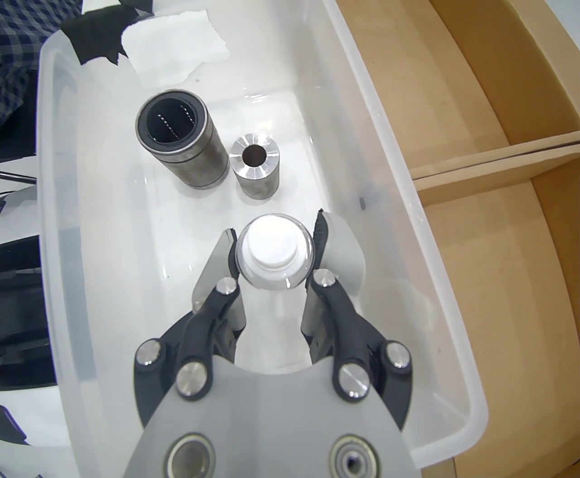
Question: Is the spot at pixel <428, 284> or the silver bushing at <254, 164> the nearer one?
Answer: spot at pixel <428, 284>

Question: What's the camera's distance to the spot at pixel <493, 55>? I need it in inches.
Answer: 8.0

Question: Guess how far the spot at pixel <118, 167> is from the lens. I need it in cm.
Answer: 20.5

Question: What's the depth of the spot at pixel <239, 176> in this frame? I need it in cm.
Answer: 16.0

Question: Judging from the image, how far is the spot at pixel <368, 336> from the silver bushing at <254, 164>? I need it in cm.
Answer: 14.3

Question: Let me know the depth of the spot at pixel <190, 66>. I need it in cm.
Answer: 17.7

